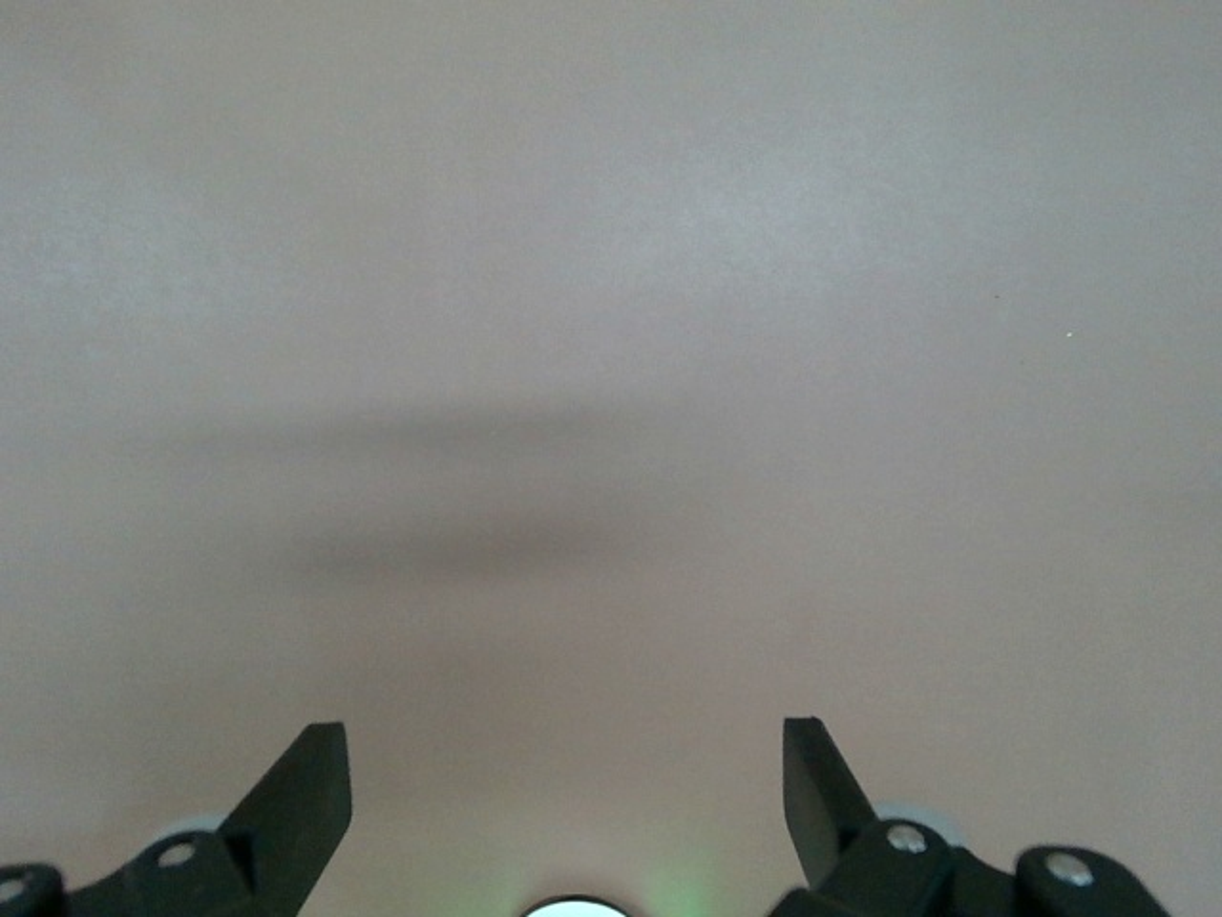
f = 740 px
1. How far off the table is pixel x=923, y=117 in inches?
0.0 in
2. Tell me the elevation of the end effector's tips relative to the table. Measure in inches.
17.6 in
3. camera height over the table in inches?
23.4 in
